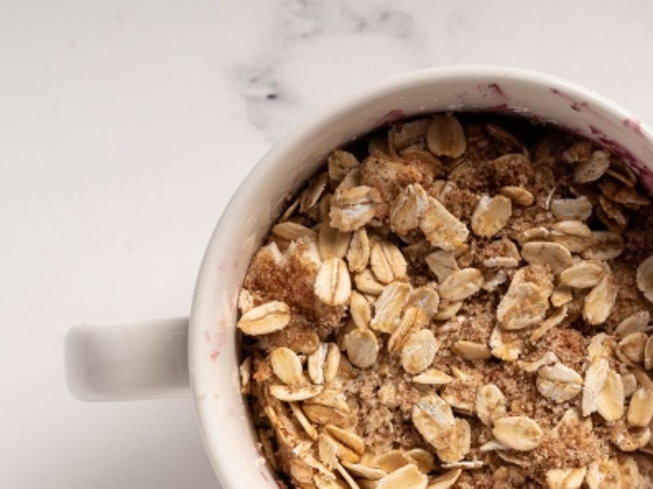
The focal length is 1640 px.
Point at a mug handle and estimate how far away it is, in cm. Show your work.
Pixel: (127, 359)
Endpoints: (64, 364), (186, 356)
Apparent span = √((186 - 64)² + (364 - 356)²) = 122 px
Physical span ≈ 2.0 cm
Depth = focal length · physical span / apparent span = 1640 · 2.0 / 122 = 26.9 cm
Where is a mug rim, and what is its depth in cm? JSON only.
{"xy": [219, 363], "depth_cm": 27.2}
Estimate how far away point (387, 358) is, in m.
0.286
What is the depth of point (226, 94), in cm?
33.0
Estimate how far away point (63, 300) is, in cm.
33.1
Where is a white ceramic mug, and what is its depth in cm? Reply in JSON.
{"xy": [234, 427], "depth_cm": 27.7}
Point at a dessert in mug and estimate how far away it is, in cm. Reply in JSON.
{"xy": [472, 348], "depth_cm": 28.4}
